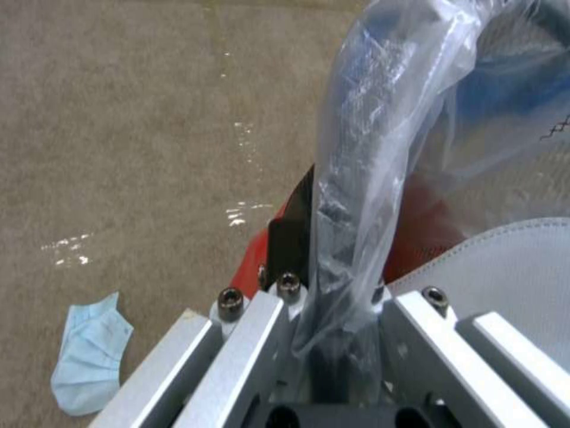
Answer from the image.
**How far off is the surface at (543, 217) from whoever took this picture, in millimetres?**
168mm

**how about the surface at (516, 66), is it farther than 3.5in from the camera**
yep

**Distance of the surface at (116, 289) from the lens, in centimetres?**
46.2cm

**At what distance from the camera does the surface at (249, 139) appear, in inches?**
26.3in

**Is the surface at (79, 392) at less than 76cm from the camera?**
yep

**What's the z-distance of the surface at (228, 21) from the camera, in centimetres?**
87.5cm

